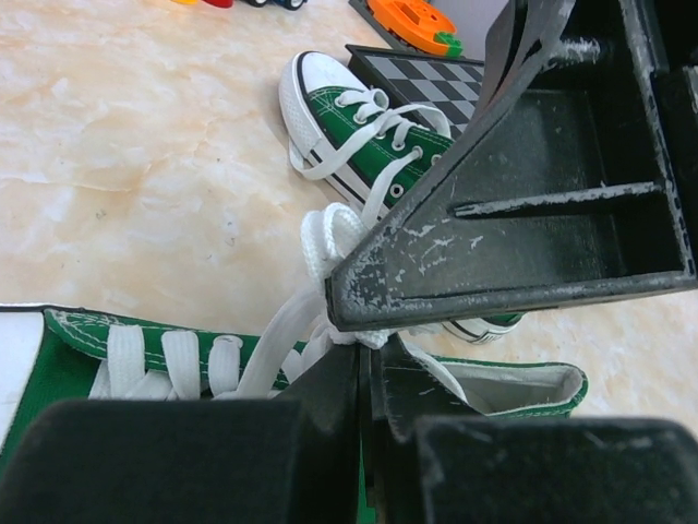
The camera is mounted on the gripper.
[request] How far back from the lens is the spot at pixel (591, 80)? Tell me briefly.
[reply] 11.9 cm, roughly.
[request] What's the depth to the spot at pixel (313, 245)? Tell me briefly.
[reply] 10.9 cm or so.
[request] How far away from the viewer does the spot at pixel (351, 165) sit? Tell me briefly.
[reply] About 32.0 cm from the camera.
